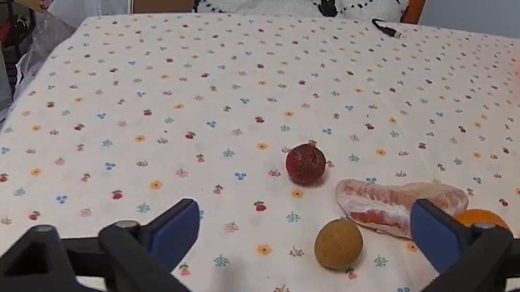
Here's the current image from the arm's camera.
**Question:** Fingers open to 5 cm. Is the dark red fruit @ <306, 161> too wide for them? True or false?
**Answer:** false

**Question:** how far and which way, in camera directions (left/right, up/down, forward/back), is the dark red fruit @ <306, 161> from the round yellow-brown fruit @ <337, 247>? Give it in cm.
**Answer:** left: 1.6 cm, up: 3.9 cm and forward: 4.9 cm

**Question:** Would the round yellow-brown fruit @ <337, 247> turn out narrow enough for fingers spreading to 5 cm? True or false?
**Answer:** true

